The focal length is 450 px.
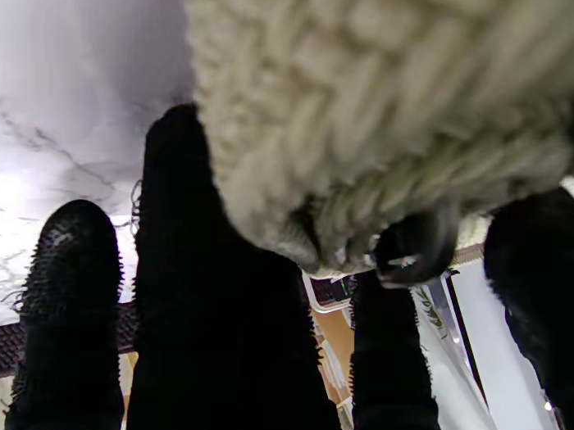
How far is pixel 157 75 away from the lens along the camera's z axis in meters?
0.073

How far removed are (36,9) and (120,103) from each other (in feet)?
0.082

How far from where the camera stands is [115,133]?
0.287 feet

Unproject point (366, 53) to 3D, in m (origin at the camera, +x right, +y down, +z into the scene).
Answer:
(0.009, -0.019, 0.052)

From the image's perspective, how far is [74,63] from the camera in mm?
65

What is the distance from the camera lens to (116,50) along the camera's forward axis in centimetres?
6.4

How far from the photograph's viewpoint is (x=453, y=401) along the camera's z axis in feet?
4.056

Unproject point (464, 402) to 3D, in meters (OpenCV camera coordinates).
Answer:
(0.490, 0.517, 1.255)

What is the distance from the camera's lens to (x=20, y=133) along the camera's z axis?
0.079m

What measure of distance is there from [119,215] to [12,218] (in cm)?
2.9

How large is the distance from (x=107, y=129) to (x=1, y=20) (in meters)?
0.033

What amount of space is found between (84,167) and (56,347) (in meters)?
0.040

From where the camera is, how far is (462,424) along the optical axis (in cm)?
122.2

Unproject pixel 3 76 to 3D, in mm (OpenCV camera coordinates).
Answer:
(-41, -20, 64)

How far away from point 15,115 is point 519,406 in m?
2.247

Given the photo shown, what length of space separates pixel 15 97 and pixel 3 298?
0.599 ft

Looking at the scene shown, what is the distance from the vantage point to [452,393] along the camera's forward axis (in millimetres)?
1244

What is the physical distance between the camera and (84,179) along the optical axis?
103 mm
